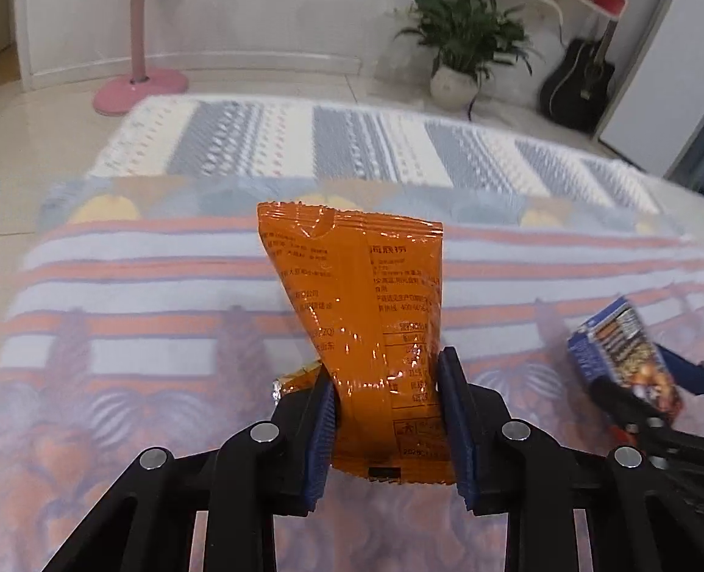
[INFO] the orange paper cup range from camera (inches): not found
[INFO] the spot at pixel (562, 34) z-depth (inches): 51.3
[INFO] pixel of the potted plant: (469, 42)
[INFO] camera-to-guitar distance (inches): 55.5
